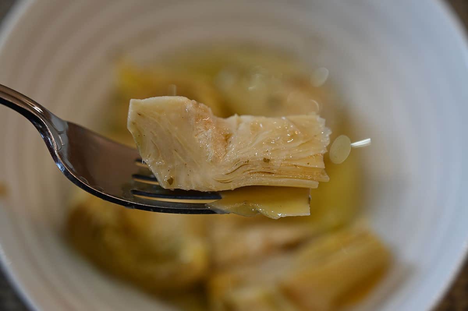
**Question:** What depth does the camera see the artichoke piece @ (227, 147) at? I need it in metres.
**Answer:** Approximately 0.130 m.

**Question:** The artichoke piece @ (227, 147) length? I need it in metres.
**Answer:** That's around 0.048 m.

